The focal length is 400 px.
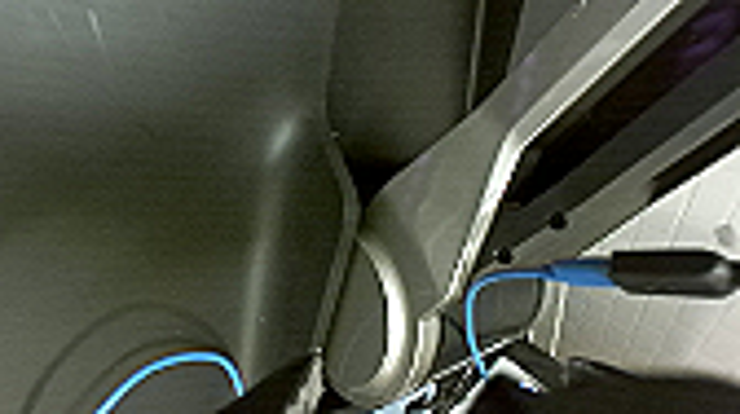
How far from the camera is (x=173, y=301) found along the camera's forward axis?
0.723 feet

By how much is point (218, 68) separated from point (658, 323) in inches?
58.23

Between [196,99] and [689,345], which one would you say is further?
[689,345]

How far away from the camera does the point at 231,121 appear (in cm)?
21.1

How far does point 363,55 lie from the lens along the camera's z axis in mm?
281

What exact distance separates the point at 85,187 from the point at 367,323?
0.528ft

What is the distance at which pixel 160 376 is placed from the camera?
227mm

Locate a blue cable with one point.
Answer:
(499,279)

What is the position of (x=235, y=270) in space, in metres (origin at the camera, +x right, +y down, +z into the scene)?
(-0.078, 0.032, 0.238)

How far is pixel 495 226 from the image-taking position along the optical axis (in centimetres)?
20.3

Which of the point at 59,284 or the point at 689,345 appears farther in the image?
the point at 689,345

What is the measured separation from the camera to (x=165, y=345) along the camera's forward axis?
22.4cm

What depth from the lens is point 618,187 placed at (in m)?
0.172

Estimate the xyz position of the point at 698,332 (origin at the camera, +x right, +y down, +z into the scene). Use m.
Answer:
(0.975, 0.336, 1.143)

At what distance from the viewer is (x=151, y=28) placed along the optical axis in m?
0.176

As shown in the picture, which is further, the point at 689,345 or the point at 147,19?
the point at 689,345

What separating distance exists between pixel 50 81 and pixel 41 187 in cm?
4.5

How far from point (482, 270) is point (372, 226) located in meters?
0.069
